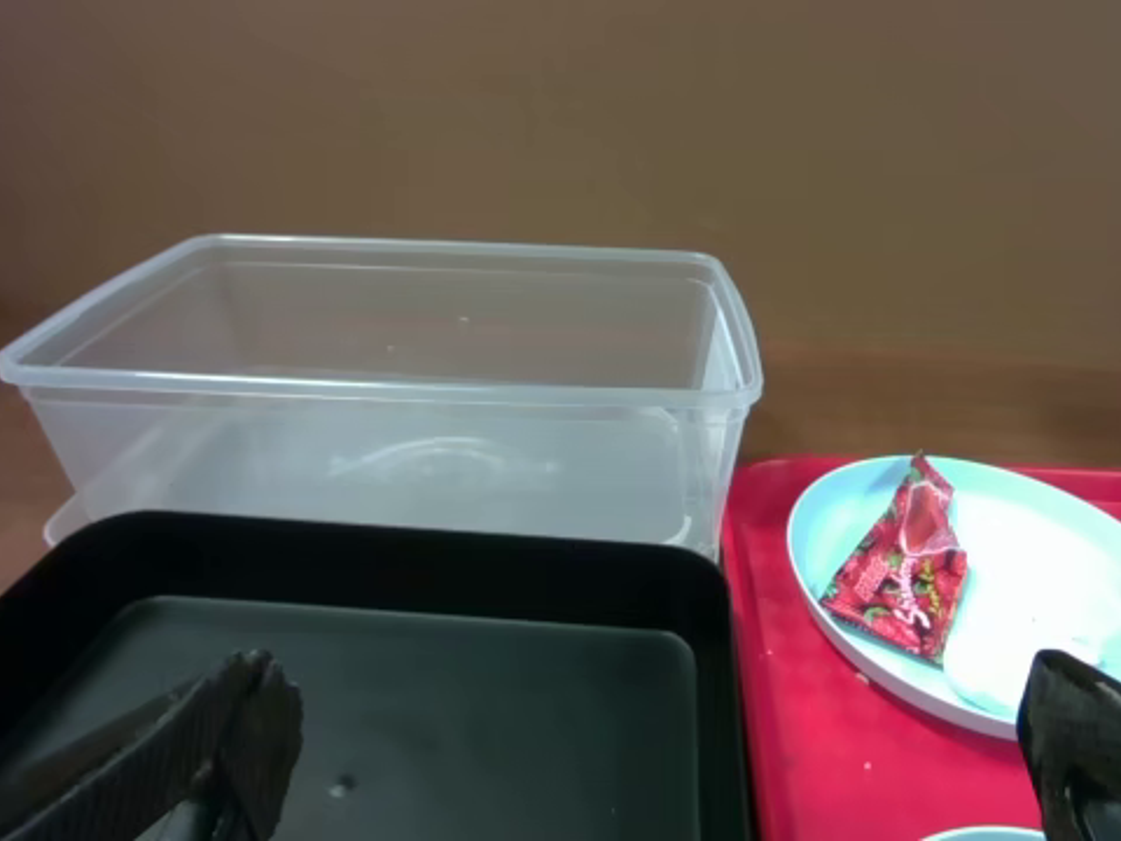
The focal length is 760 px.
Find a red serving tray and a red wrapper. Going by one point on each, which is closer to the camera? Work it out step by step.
Red serving tray: at (869, 772), depth: about 27.5 cm
Red wrapper: at (895, 587), depth: about 34.7 cm
Depths: 27.5 < 34.7
Answer: red serving tray
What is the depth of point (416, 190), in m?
0.563
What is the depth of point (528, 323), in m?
0.426
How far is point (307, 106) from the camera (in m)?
0.533
